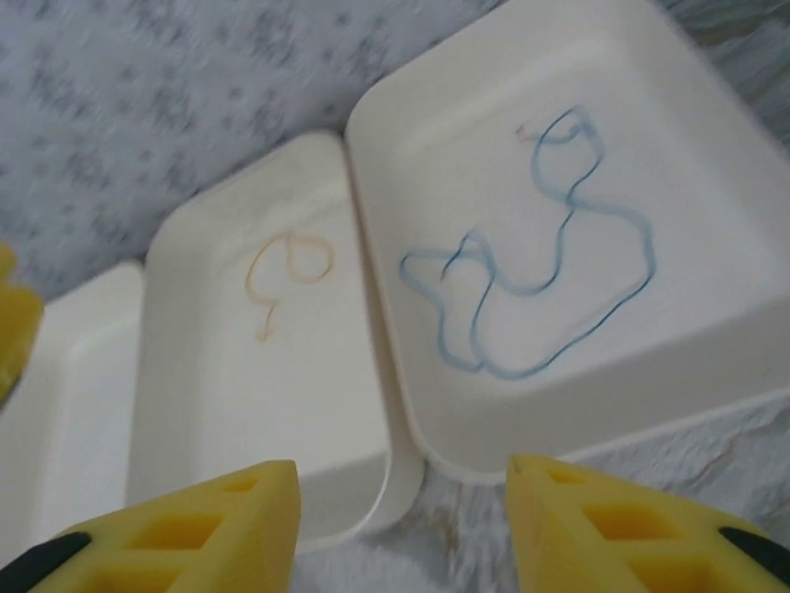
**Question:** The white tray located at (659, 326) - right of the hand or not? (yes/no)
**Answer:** yes

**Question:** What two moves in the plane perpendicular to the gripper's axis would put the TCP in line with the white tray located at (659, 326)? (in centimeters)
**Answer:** 17.9cm right and 8.6cm down

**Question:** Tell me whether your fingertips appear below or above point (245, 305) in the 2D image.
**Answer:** below

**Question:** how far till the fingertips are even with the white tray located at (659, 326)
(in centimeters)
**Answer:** about 21.7cm

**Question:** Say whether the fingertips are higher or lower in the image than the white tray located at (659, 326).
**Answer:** lower

